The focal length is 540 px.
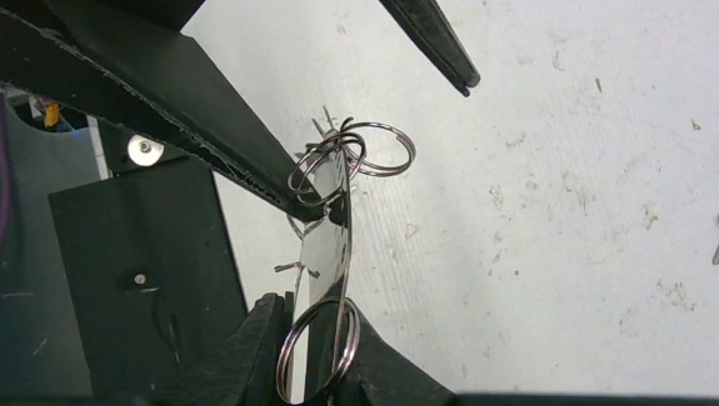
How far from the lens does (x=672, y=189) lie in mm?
492

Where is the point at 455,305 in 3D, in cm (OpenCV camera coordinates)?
(7.9, 8.5, 45.2)

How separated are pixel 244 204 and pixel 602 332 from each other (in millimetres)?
317

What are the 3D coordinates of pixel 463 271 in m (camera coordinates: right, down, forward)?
(0.086, 0.058, 0.458)

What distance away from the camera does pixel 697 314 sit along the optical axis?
0.474 metres

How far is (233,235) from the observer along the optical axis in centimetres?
44.1

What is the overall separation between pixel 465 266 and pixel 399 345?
86 mm

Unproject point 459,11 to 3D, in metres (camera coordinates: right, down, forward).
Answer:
(0.088, -0.169, 0.500)

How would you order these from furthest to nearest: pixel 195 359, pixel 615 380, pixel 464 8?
1. pixel 464 8
2. pixel 615 380
3. pixel 195 359

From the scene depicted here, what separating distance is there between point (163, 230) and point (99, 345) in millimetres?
104

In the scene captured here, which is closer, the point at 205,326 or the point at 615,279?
the point at 205,326

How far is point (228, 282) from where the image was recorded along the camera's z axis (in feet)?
1.416

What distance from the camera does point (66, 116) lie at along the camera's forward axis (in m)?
0.440

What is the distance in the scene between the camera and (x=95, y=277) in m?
0.417

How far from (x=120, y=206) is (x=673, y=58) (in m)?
0.501

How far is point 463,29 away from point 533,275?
8.80 inches

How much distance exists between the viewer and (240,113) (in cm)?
15.5

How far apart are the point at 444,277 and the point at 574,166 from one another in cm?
15.1

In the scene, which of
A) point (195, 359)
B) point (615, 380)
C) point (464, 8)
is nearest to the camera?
point (195, 359)

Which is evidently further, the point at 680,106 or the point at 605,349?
the point at 680,106

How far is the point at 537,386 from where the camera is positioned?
44.7 centimetres

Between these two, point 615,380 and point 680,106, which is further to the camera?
point 680,106

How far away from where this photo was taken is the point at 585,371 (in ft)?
1.489
